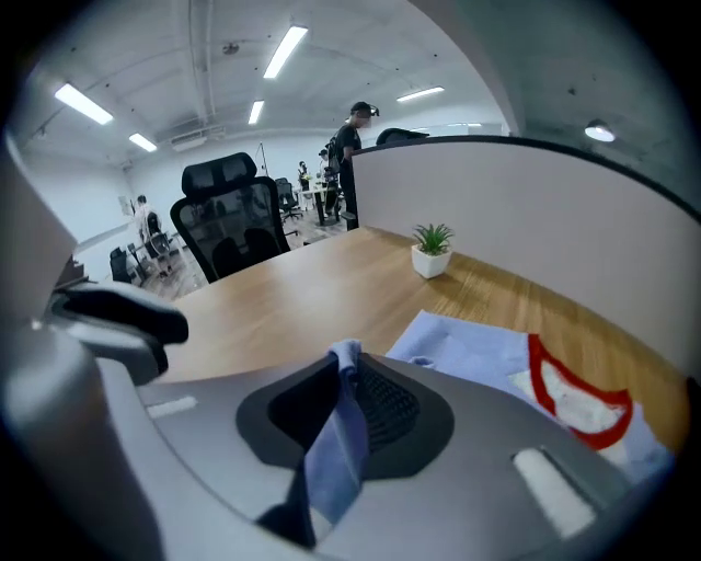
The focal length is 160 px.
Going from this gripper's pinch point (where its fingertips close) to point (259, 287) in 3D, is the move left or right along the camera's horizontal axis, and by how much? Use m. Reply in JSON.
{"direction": "left", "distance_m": 0.169}

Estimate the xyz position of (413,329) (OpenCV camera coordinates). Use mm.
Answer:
(73, 64, 181)

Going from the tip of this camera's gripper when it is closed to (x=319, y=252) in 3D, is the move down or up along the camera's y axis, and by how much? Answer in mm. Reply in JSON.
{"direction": "up", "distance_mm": 107}

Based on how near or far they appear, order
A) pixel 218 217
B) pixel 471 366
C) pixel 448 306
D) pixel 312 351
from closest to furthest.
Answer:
1. pixel 471 366
2. pixel 312 351
3. pixel 448 306
4. pixel 218 217

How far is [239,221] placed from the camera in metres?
0.69

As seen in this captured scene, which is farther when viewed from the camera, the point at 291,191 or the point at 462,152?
the point at 291,191

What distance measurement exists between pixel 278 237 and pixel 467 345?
875 millimetres

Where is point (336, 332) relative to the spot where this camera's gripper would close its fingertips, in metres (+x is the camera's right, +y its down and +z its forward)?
(-0.010, 0.018, 0.089)

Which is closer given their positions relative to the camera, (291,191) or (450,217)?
(450,217)

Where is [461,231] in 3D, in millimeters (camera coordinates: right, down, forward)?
(238, -91, 311)

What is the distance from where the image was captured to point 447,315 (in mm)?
196

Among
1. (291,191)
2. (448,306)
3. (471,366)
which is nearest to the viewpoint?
(471,366)

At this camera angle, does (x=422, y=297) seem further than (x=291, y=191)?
No

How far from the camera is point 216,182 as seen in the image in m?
0.59

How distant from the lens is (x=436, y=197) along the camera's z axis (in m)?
0.33

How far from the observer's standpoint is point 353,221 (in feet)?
3.89

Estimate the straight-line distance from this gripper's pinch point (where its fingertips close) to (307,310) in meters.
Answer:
0.14

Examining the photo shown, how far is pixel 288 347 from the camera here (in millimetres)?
180

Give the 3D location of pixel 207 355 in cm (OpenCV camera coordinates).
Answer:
(-19.1, 10.9, 16.8)

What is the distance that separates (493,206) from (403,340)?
0.959 ft

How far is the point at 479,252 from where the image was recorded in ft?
0.97

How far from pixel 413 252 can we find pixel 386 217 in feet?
0.78

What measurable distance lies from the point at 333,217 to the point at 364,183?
354.6cm

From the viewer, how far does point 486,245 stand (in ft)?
0.91

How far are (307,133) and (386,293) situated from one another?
20.400 feet

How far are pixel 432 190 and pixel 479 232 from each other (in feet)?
0.45

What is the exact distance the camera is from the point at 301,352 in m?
0.17
